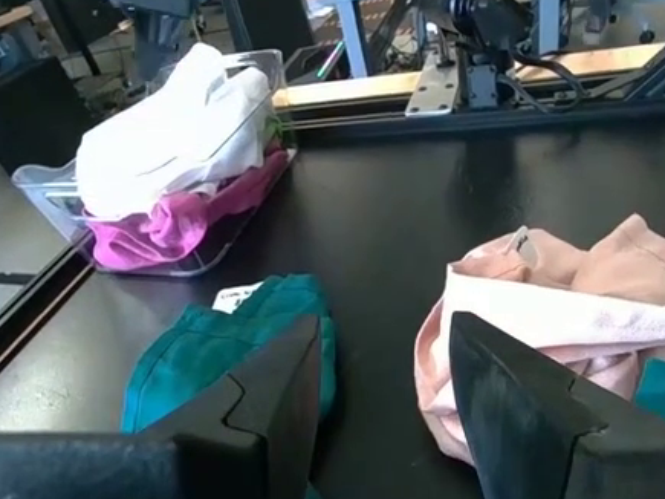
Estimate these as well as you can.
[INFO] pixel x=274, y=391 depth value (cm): 6.9
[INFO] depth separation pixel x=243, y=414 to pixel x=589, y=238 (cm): 28.2
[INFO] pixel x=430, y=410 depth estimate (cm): 24.0
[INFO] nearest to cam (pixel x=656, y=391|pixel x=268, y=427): pixel x=268, y=427
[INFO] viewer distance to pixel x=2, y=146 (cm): 316.8
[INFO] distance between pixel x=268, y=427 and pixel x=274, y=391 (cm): 0.9
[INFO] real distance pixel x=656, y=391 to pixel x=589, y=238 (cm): 16.9
